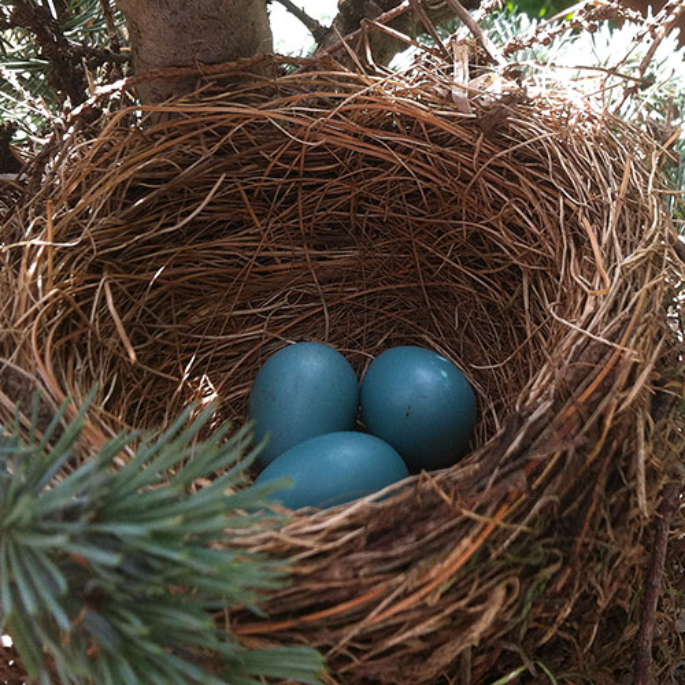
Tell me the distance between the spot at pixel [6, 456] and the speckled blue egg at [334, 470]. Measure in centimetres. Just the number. 6.8
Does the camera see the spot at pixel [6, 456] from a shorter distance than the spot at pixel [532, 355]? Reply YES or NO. YES
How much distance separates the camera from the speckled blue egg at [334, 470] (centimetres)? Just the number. 23.5
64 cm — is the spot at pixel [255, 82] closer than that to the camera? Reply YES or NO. YES
